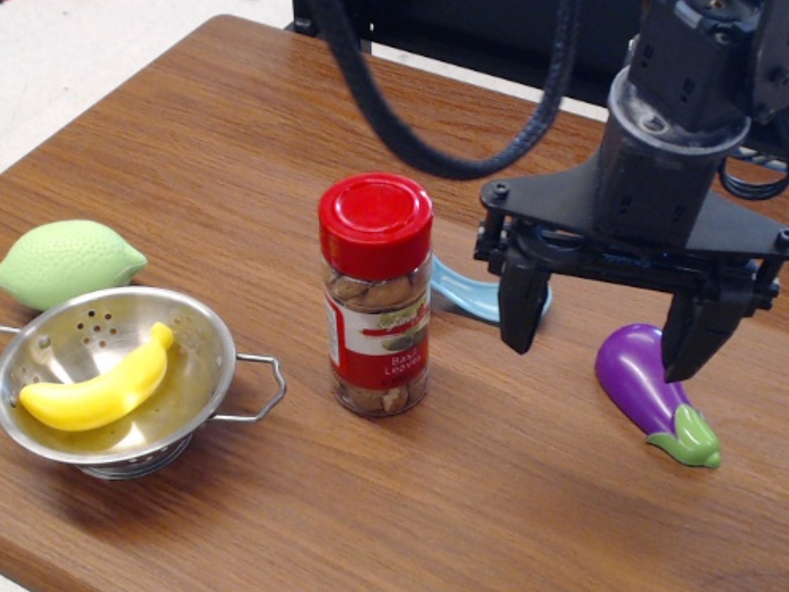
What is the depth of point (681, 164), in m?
0.264
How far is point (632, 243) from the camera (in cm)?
30.1
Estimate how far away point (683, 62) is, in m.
0.250
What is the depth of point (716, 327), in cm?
32.2
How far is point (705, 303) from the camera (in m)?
0.314
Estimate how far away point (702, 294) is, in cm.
31.9
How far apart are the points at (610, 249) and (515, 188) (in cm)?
4.0
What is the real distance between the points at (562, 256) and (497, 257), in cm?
2.2
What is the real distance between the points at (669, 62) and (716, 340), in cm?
11.0
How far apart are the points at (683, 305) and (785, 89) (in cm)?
10.6
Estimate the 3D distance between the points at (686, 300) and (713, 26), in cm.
12.2
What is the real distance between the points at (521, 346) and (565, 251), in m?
0.044
